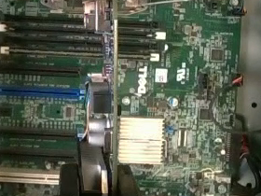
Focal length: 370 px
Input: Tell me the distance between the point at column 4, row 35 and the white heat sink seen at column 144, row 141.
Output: 0.166m
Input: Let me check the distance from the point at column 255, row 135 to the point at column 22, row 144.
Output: 0.228m
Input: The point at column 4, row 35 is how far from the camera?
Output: 0.327m
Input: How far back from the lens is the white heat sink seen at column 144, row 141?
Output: 0.361m
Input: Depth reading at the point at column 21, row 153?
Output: 0.348m
